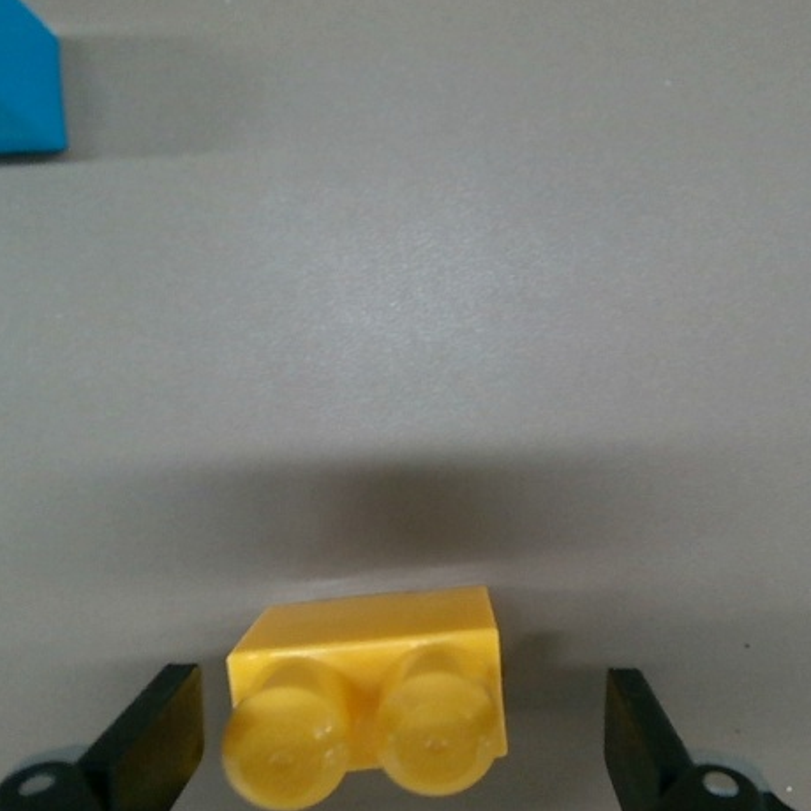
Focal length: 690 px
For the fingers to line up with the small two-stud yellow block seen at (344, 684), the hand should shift 0.6 inches left.
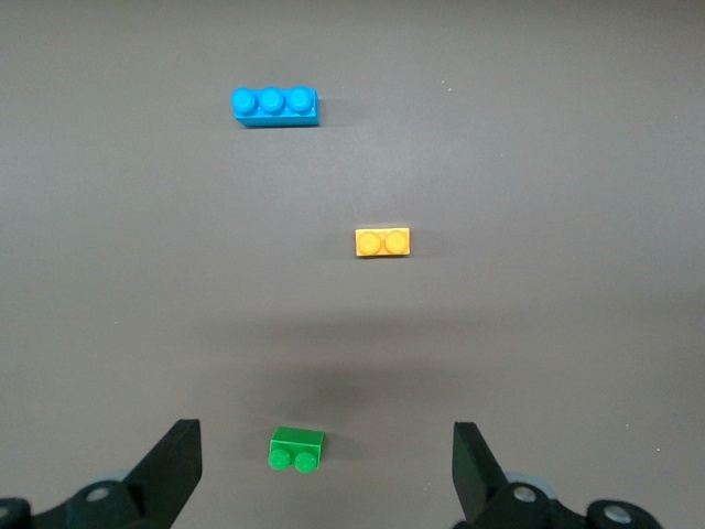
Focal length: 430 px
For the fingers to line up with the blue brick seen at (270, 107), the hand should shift 3.4 inches left.
